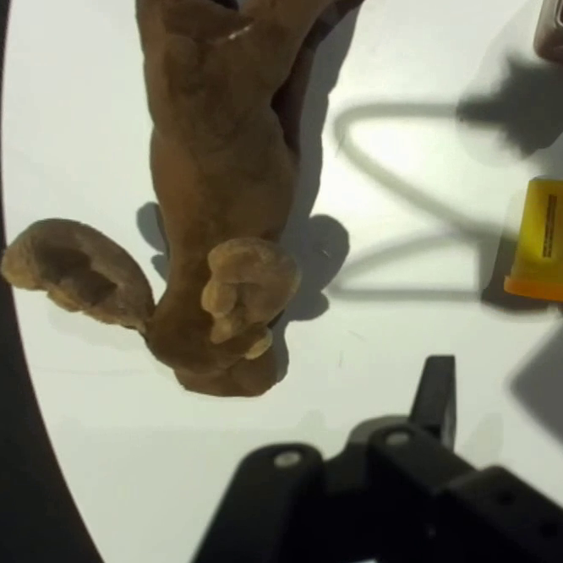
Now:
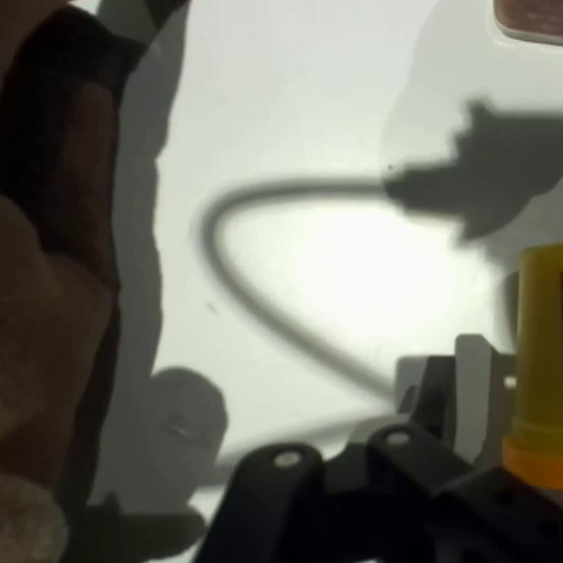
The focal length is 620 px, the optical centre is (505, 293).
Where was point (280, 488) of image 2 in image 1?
on the gripper
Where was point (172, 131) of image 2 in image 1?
[340, 79]
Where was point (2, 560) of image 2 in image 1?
[290, 285]
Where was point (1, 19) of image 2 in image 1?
[311, 33]
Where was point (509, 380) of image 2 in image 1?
[513, 244]
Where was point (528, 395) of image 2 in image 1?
[523, 252]
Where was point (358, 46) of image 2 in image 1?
[454, 47]
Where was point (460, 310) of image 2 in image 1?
[488, 205]
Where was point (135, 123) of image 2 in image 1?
[320, 71]
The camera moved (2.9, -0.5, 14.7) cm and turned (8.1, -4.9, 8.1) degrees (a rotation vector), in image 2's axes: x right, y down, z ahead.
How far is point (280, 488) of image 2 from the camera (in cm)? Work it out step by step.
Match in image 1: it moves with the camera, so can't triangulate
Estimated depth ≈ 10.0 cm
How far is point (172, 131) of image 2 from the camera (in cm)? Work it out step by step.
Match in image 1: (340, 79)
Lens distortion: small
Corrected for the turn = (340, 79) rotated by (-8.1, 4.9, -8.1) degrees = (379, 196)
Parallax in x = 379 − 172 = 207 px
Pixels from centre = 379 − 505 = -126 px
Depth = (focal length × move right − pixels from centre × move ahead) ÷ parallax = (620 × 2.9 − (-126) × 14.7) ÷ 207 = (1798 − (-1852.2)) ÷ 207 = 3650.2 ÷ 207 = 17.6 cm
